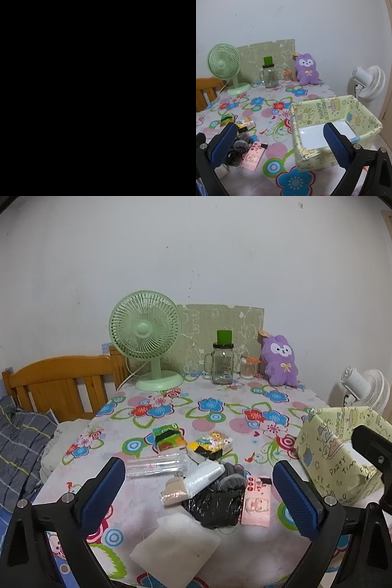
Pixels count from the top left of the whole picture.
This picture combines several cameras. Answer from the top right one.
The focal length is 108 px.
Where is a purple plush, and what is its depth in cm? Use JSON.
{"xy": [306, 69], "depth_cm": 61.7}
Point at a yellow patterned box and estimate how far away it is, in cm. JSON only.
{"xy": [313, 134], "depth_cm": 27.7}
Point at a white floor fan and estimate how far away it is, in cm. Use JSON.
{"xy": [368, 81], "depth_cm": 55.7}
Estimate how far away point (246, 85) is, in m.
0.681
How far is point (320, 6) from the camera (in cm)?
53.3
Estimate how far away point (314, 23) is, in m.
0.598
